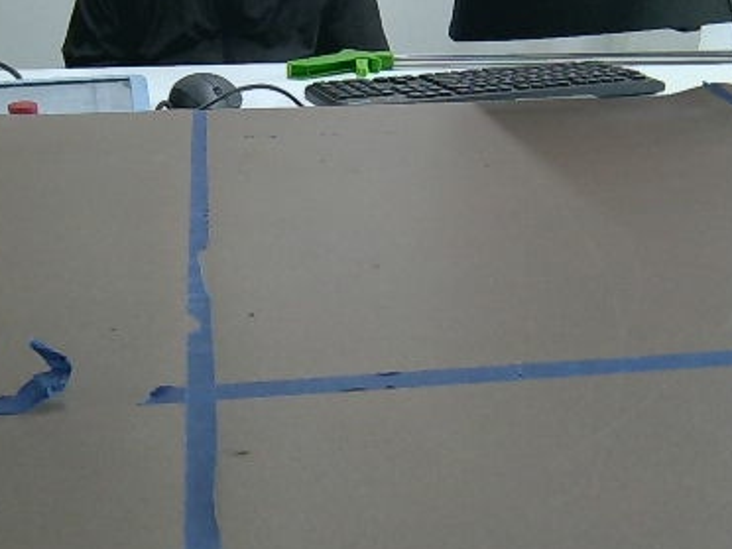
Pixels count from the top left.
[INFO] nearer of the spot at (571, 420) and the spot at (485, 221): The spot at (571, 420).
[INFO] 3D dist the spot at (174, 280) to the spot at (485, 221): 0.17 m.
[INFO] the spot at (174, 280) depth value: 0.40 m.
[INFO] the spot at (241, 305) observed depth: 0.38 m.
